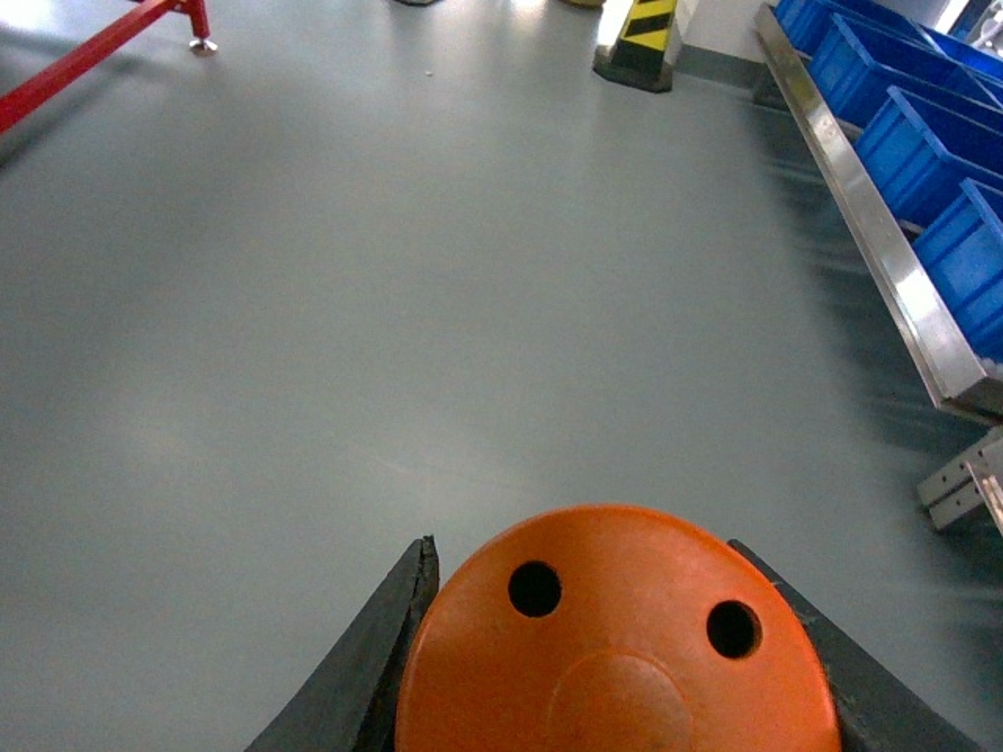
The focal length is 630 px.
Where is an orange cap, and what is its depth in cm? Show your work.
Location: (604, 627)
Edges: (420, 629), (801, 629)
Apparent size = 801 - 420 = 381 px
True size ≈ 4.1 cm
Distance = focal length × true size / apparent size = 630 × 4.1 / 381 = 6.8 cm
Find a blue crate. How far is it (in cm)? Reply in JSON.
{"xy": [959, 251], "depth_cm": 128.6}
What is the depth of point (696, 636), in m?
0.066
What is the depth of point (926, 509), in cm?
138.5
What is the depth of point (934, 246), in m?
1.354
